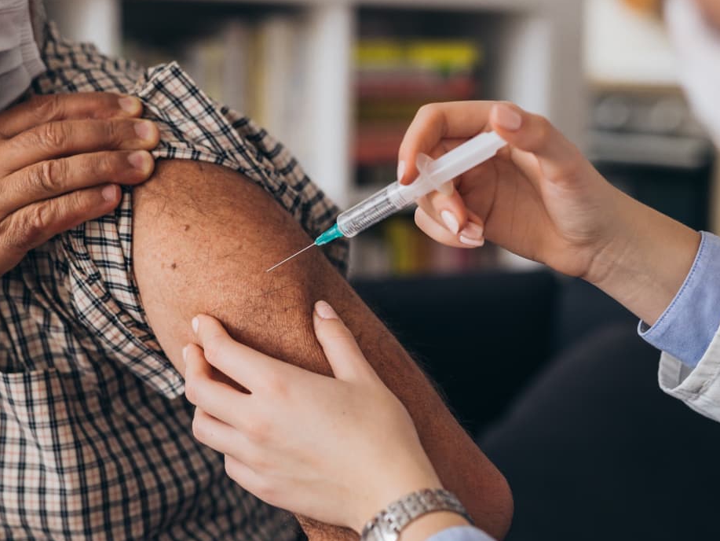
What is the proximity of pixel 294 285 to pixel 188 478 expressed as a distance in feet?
1.18

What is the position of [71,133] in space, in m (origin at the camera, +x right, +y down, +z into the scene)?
(-0.29, -0.14, 1.05)

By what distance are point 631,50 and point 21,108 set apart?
4.72 m

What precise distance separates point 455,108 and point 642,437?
38.9 inches

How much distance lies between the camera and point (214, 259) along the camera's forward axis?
101 cm

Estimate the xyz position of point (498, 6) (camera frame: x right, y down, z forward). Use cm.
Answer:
(40, -76, 300)

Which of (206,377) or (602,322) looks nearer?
(206,377)

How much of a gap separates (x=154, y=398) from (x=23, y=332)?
0.18 meters

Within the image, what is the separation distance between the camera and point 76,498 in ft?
3.77

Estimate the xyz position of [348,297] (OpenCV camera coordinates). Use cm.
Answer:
(-1, 3, 106)

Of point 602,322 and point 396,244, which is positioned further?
point 396,244

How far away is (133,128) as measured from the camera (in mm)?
1073

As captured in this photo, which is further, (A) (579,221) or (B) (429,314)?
(B) (429,314)

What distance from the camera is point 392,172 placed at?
2.96m

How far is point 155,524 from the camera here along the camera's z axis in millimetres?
1222

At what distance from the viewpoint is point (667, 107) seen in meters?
4.95

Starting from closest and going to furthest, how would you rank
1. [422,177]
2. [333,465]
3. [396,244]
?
[333,465] → [422,177] → [396,244]

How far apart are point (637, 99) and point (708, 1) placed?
4602mm

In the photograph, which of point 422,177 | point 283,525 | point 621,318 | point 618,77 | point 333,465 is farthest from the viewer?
point 618,77

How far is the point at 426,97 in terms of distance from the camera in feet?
9.71

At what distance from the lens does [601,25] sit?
5603 millimetres

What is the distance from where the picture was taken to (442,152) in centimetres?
106

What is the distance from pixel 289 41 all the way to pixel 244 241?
1.84m
